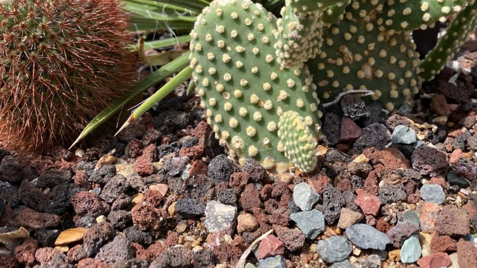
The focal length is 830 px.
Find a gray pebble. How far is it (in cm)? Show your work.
Location: (367, 237)
Edge pixels: (345, 231), (388, 243)
Size in pixels = √((388 − 345)² + (243 − 231)²) = 45 px
Physical size ≈ 2.7 cm
Distance from the camera = focal length × physical size / size in pixels = 830 × 2.7 / 45 = 49.8 cm
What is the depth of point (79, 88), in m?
0.565
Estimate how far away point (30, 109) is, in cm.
55.0
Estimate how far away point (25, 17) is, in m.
0.537
